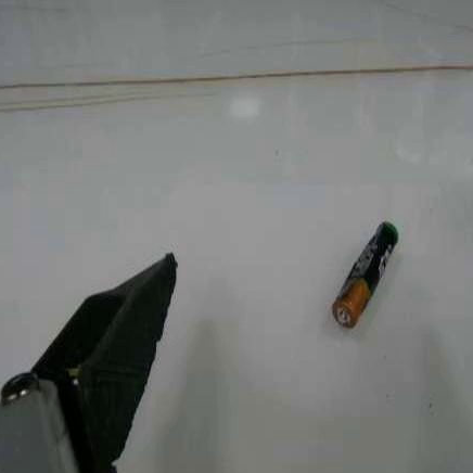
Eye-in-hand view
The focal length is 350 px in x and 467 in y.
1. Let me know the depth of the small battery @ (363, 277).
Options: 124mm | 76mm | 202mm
124mm
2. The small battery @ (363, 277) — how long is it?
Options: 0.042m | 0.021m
0.042m
